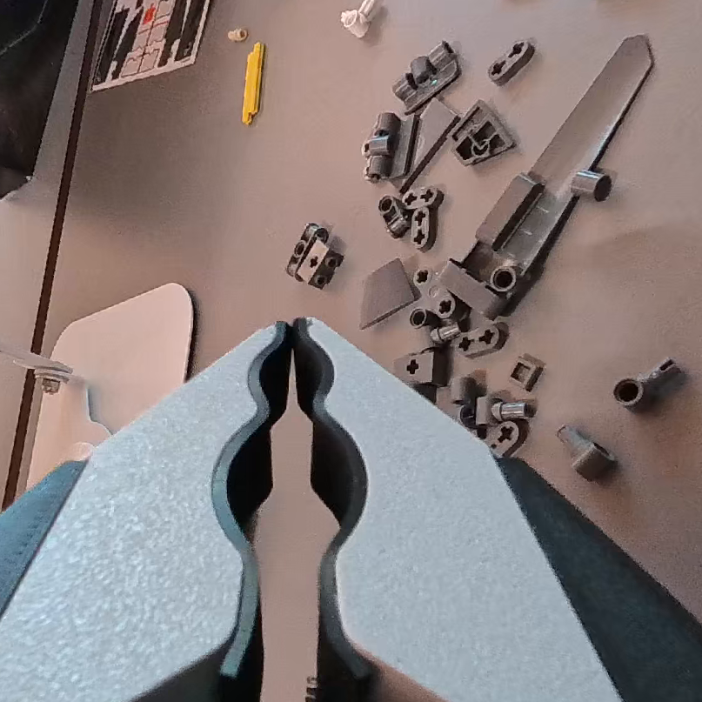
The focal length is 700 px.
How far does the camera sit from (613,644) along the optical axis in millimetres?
71

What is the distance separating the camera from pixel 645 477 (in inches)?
7.04

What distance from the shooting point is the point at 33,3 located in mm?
582

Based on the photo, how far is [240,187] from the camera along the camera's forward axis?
347 mm

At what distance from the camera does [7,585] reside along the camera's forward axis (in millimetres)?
72

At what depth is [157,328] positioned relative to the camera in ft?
1.19

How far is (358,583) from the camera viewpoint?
7.6 cm

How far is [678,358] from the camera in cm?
18.2

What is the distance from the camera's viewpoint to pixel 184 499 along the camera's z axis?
0.09 meters
